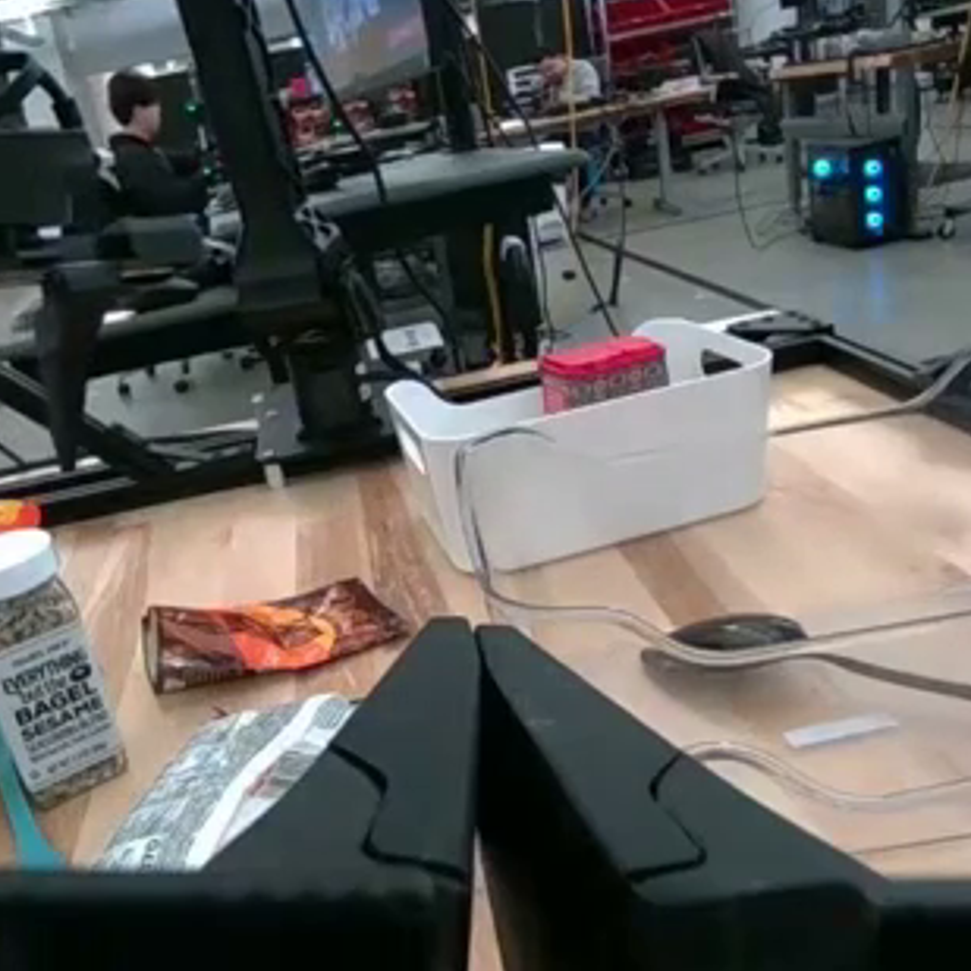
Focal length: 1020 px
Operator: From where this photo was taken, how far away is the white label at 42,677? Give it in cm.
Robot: 41.8 cm.
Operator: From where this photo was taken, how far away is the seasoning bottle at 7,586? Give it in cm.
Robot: 39.8 cm.
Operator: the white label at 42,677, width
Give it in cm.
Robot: 4.2 cm.
